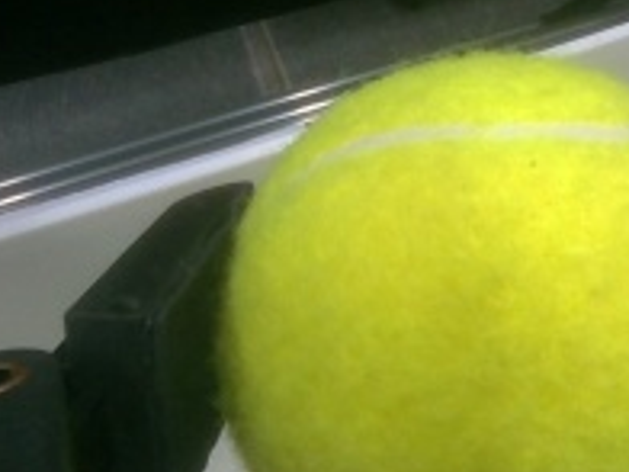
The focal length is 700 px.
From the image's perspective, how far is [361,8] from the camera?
133.0 centimetres

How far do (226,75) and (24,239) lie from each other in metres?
1.19

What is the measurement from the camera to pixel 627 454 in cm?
6.0

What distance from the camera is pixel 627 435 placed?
0.06 metres

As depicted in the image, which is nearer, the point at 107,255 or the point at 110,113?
the point at 107,255

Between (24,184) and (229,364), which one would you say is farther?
(24,184)

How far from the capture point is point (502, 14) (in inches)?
50.86

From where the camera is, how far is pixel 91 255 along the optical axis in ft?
0.43

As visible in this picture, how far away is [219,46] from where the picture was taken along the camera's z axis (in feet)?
4.34

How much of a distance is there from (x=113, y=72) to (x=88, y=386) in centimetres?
133.6

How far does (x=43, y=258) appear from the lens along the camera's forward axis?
5.03 inches

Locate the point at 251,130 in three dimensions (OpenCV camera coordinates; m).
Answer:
(-0.100, -0.178, 1.187)

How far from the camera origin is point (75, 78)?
52.38 inches

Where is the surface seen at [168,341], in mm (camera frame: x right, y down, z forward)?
(-13, 10, 69)

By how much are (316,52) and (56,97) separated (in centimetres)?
46.7

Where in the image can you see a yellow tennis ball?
[499, 261]

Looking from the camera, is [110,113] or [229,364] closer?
[229,364]

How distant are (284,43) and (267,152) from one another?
1233 mm
